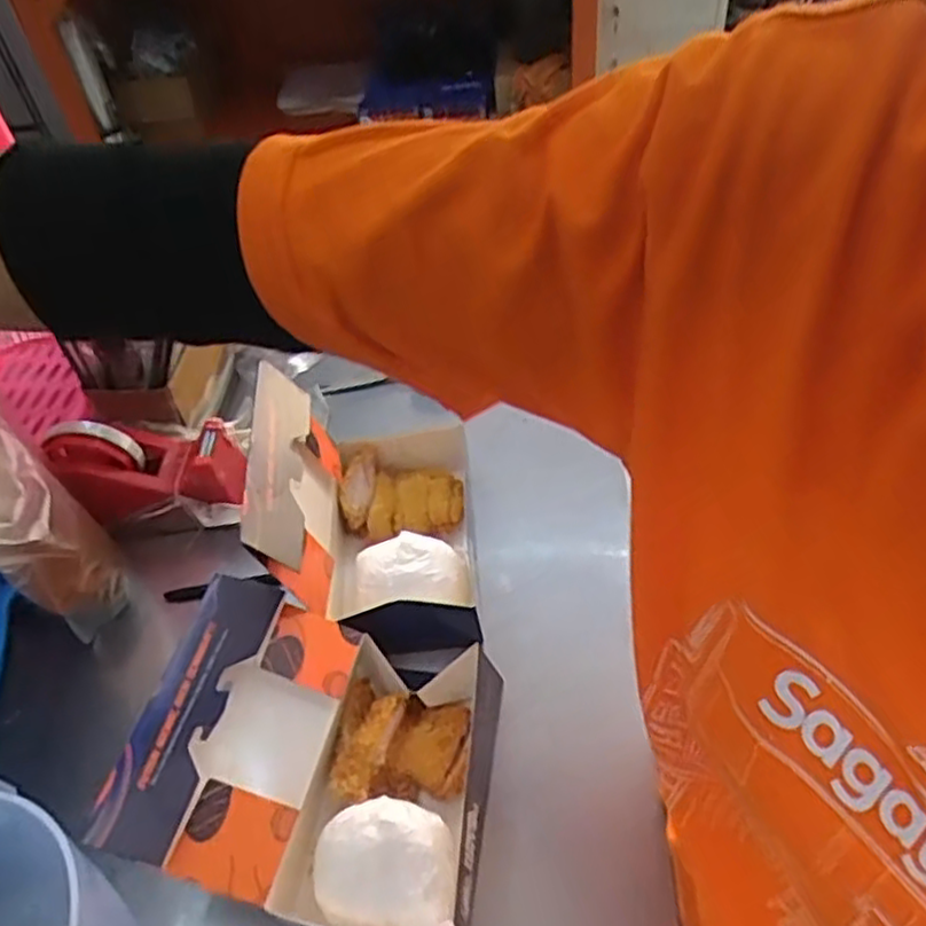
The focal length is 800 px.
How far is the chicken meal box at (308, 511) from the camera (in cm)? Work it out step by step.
Edge pixels: (262, 361), (479, 642)
Real size ≈ 26.2 cm
Size in the image = √((479 - 262)² + (642 - 361)²) = 355 px
Distance from the camera = focal length · real size / size in the image = 800 · 26.2 / 355 = 59.0 cm
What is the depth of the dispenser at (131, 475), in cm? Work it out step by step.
Edge pixels: (46, 463), (247, 462)
Real size ≈ 16.8 cm
Size in the image = √((247 - 46)² + (463 - 462)²) = 201 px
Distance from the camera = focal length · real size / size in the image = 800 · 16.8 / 201 = 66.9 cm
